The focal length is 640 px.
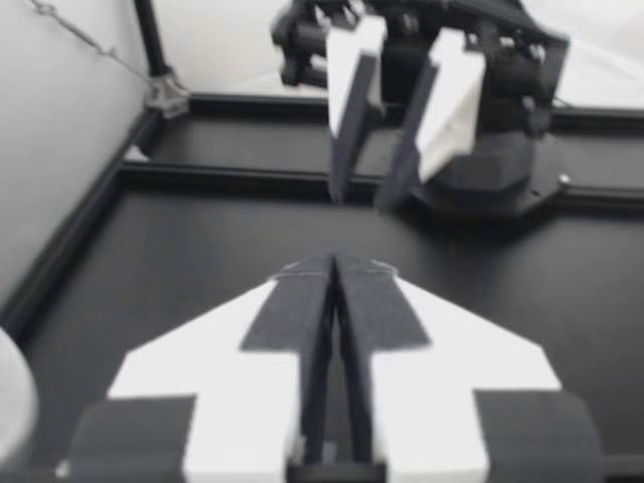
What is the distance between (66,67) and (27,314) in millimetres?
241

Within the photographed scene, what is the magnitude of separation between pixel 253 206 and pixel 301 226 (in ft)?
0.21

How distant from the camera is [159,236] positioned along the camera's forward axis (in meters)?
0.66

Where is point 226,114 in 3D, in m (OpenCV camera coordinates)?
(-0.145, -0.156, 0.811)

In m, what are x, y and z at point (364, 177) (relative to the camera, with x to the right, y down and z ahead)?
(0.024, -0.064, 0.688)

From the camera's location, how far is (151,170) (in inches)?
27.82

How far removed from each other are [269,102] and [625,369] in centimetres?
50.7

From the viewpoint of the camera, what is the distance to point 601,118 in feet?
2.50

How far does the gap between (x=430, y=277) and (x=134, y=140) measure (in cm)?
38.1

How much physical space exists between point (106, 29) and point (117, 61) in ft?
0.13

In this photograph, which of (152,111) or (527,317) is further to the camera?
(152,111)

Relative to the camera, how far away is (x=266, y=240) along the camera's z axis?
2.121 ft

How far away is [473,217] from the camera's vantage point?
0.64 metres

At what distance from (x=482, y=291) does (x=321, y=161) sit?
0.25m

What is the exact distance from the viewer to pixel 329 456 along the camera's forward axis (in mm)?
466

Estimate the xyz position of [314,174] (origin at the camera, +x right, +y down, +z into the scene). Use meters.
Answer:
(-0.030, -0.068, 0.692)

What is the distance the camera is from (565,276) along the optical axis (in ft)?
1.94

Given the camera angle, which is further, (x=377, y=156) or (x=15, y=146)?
(x=377, y=156)

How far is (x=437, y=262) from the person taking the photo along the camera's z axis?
613mm

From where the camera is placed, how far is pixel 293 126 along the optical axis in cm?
78.5
